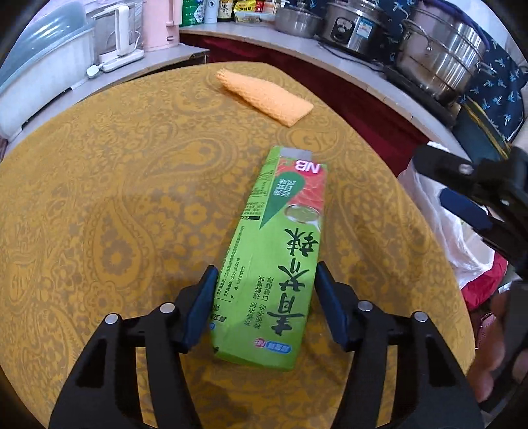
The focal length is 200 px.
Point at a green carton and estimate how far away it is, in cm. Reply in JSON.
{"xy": [263, 292], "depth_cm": 9.9}
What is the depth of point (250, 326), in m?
0.09
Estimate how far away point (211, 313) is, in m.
0.09
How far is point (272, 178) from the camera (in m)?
0.15
